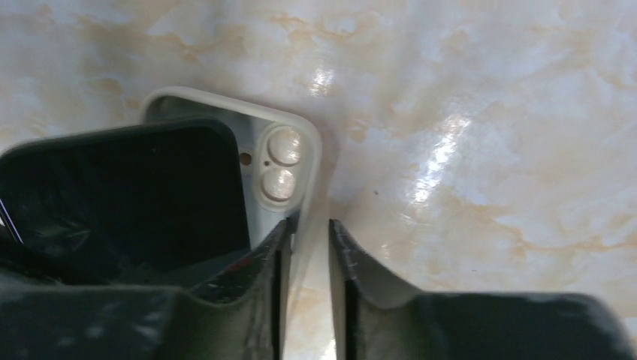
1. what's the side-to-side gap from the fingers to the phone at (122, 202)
Maybe 6.7 centimeters left.
